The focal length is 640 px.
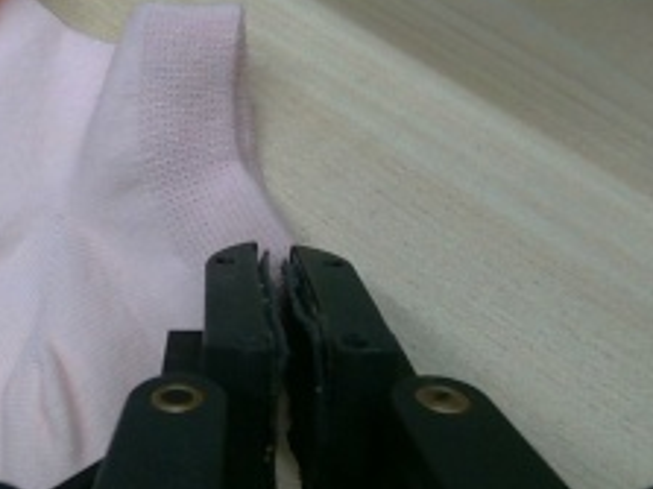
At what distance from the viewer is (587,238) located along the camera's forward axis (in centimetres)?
12.6

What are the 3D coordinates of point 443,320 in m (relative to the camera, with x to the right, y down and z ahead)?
(0.020, 0.014, 0.117)

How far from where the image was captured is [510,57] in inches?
5.53

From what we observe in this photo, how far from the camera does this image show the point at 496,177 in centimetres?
12.9

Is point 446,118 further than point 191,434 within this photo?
Yes

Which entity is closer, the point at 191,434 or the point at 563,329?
the point at 191,434

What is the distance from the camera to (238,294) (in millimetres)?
82

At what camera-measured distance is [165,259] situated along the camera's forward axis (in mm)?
96

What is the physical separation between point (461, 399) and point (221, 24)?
2.91 inches

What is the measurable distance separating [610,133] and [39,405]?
11.6 cm

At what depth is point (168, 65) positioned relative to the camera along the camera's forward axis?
0.355 ft

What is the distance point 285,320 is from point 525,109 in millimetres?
74

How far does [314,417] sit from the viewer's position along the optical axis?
7.4 centimetres

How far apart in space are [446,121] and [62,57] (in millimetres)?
82

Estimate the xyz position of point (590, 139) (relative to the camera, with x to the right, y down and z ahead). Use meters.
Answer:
(0.050, -0.020, 0.134)

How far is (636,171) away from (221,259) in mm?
85

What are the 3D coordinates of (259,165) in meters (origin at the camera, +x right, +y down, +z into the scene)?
(-0.014, -0.016, 0.127)

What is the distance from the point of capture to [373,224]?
0.406 ft

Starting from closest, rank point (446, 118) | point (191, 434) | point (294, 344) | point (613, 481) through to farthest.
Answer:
point (191, 434), point (294, 344), point (613, 481), point (446, 118)

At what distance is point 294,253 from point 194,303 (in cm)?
1.7

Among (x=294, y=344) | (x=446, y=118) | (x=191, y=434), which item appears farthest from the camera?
(x=446, y=118)

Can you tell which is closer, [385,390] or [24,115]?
[385,390]

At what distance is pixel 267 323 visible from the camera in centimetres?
8.1
